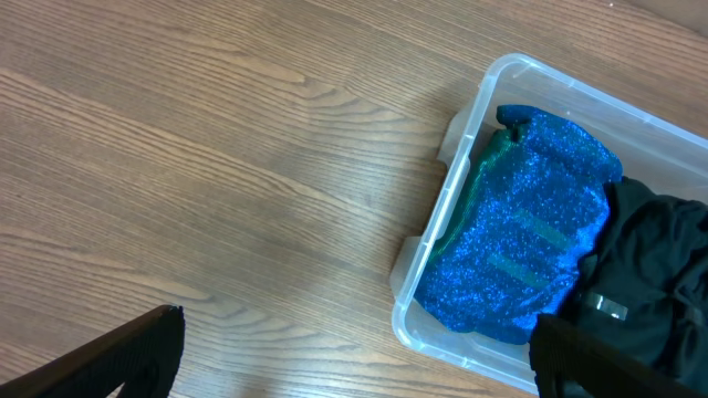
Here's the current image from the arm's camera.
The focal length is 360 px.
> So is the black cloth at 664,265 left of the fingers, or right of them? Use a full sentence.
In this image, the black cloth at 664,265 sits on the gripper's right.
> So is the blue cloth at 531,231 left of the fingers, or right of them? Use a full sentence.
In this image, the blue cloth at 531,231 sits on the gripper's right.
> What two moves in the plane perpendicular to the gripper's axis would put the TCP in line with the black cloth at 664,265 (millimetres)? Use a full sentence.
The alignment correction needed for the black cloth at 664,265 in the end effector's frame is 281 mm right and 124 mm down.
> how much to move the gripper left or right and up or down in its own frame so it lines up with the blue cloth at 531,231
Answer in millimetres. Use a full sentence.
To line the gripper up with the blue cloth at 531,231 in its own frame, it should move 161 mm right and 97 mm down.
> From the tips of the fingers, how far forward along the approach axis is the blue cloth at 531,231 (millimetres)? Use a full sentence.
Projected onto the approach axis, the distance from the fingertips to the blue cloth at 531,231 comes to 211 mm.
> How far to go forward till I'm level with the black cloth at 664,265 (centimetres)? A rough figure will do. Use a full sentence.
Only counting the approach direction, the black cloth at 664,265 is forward of the fingertip plane by 19 cm.
